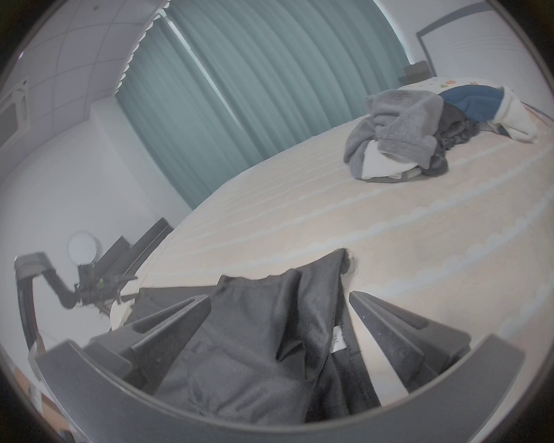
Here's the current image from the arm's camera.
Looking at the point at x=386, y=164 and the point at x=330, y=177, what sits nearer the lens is the point at x=386, y=164.
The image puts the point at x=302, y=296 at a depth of one hundred forty-six millimetres.
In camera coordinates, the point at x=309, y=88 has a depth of one thousand millimetres.
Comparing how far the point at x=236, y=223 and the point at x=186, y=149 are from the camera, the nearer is the point at x=236, y=223.
